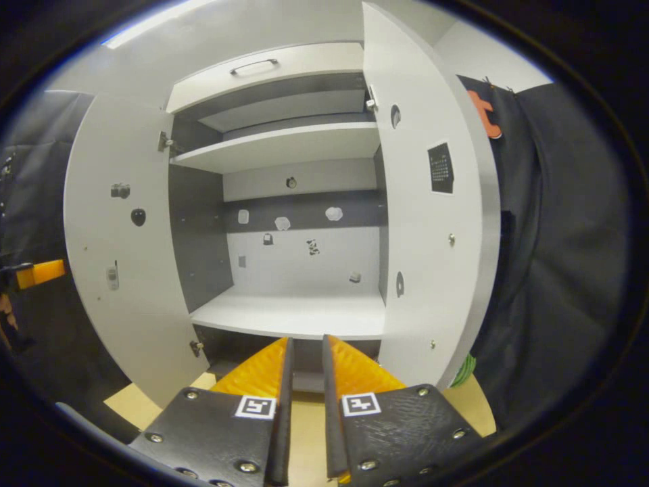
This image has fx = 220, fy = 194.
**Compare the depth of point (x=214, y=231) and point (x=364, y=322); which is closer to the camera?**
Point (x=364, y=322)

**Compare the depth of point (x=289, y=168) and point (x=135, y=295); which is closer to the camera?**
Point (x=135, y=295)

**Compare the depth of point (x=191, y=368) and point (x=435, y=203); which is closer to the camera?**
Point (x=435, y=203)

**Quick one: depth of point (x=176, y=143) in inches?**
14.7 inches

